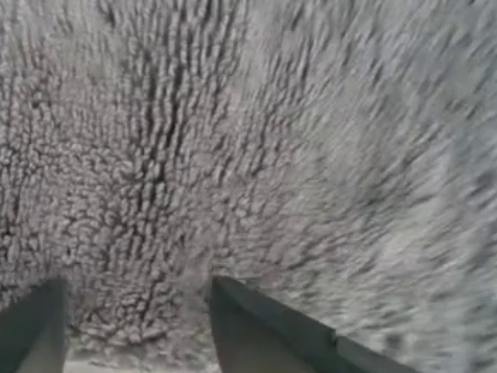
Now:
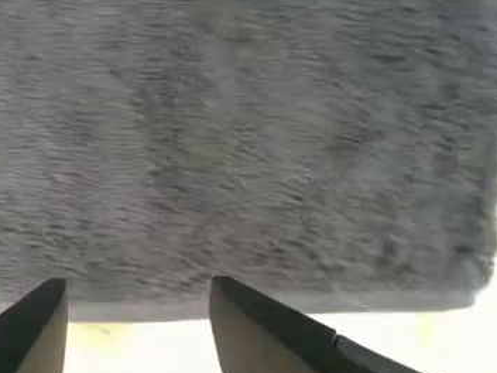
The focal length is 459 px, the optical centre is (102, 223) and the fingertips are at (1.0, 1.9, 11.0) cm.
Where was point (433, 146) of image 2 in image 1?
[479, 229]
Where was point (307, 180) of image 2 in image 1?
[323, 235]
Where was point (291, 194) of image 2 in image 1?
[299, 250]
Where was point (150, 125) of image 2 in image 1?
[142, 104]
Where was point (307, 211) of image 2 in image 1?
[313, 277]
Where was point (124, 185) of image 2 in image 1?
[82, 185]
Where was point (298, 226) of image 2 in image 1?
[297, 295]
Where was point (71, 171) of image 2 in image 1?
[6, 142]
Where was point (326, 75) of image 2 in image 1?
[386, 106]
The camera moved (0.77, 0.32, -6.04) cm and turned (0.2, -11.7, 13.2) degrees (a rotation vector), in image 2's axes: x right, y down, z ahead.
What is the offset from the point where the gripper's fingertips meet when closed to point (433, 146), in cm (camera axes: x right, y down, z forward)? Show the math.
In image 1: (479, 229)
Lens distortion: small
Without the rotation = (479, 229) rotated by (-0.2, 11.7, -13.2) degrees = (658, 114)
Disparity in x = 658 − 433 = 225 px
Pixels from centre = 658 − 102 = 556 px
Depth = (focal length × move right − pixels from centre × move ahead) ÷ disparity = (459 × 0.77 − 556 × (-6.04)) ÷ 225 = (353.43 − (-3358.24)) ÷ 225 = 3711.67 ÷ 225 = 16.5 cm
Right of the camera ≈ 12.1 cm
Down from the camera ≈ -2.8 cm
From the fingertips = (right, down, depth) − fingertips = (12.1, -2.8, 16.5) − (1.0, 1.9, 11.0) = (11.1, -4.7, 5.5) cm
If I closed now, would that point be between the fingertips? no
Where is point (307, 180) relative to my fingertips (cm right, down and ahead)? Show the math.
In image 1: (323, 235)
Lens distortion: small
Without the rotation = (323, 235) rotated by (-0.2, 11.7, -13.2) degrees = (449, 169)
Disparity in x = 449 − 307 = 142 px
Pixels from centre = 449 − 102 = 347 px
Depth = (focal length × move right − pixels from centre × move ahead) ÷ disparity = (459 × 0.77 − 347 × (-6.04)) ÷ 142 = (353.43 − (-2095.88)) ÷ 142 = 2449.31 ÷ 142 = 17.2 cm
Right of the camera = (x − centre x) × depth ÷ focal length = (307 − 102) × 17.2 ÷ 459 = 7.7 cm
Down from the camera = (y − centre y) × depth ÷ focal length = (180 − 223) × 17.2 ÷ 459 = -1.6 cm
From the fingertips = (right, down, depth) − fingertips = (7.7, -1.6, 17.2) − (1.0, 1.9, 11.0) = (6.7, -3.5, 6.2) cm
If I closed now, would that point be between the fingertips? no
